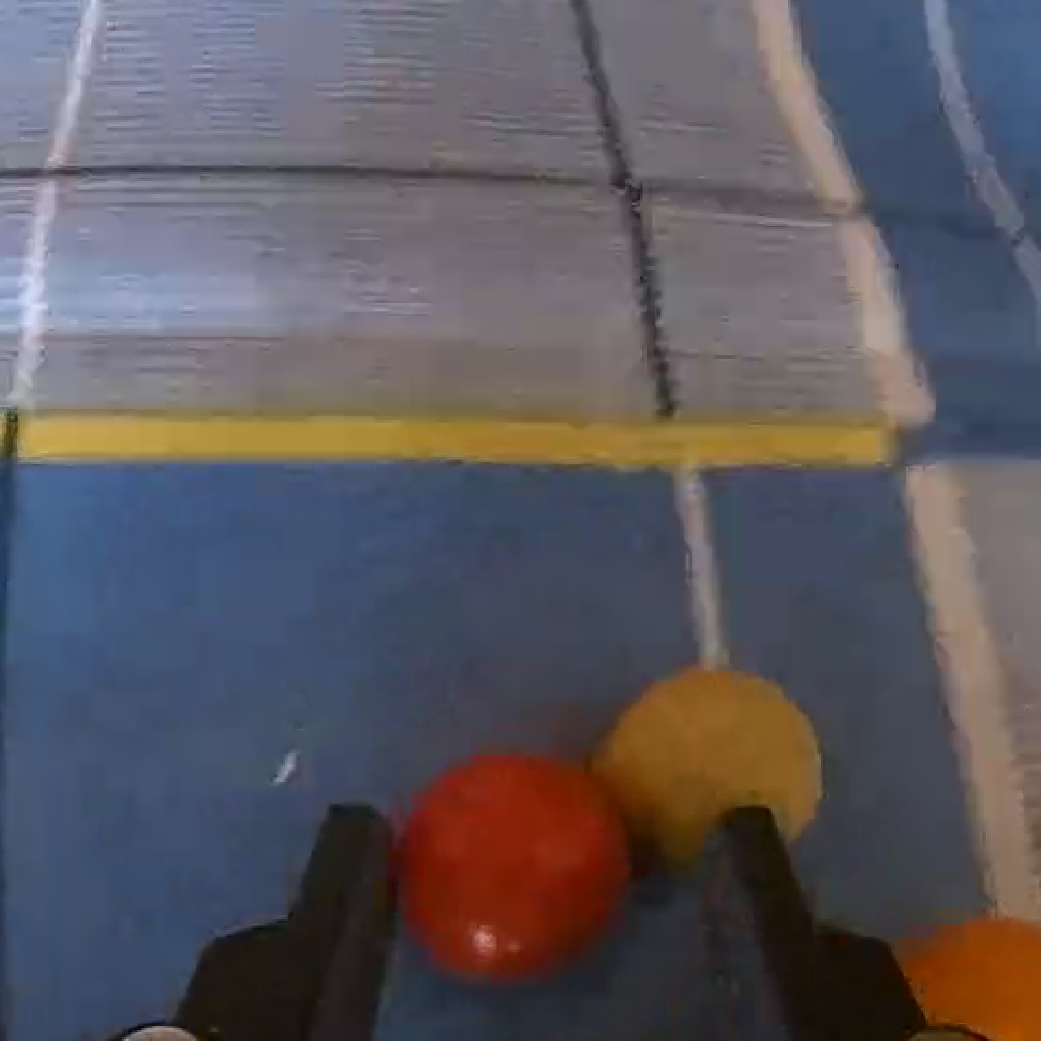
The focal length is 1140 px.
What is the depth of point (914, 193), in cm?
20.0
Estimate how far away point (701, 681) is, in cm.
13.6
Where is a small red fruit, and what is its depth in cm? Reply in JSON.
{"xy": [514, 866], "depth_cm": 11.8}
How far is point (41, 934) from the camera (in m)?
0.119
